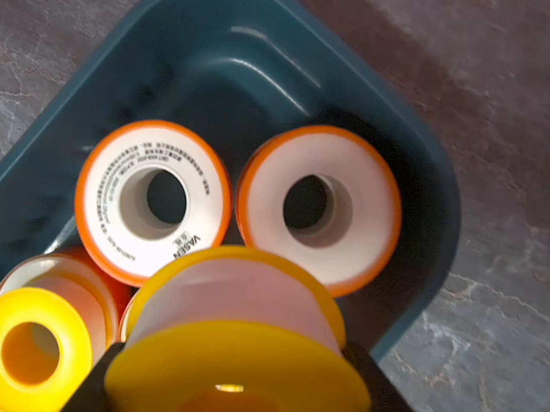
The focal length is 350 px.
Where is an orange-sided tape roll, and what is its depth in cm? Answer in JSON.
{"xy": [345, 247], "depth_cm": 15.2}
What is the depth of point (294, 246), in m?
0.154
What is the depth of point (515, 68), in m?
0.201
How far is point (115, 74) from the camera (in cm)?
16.2
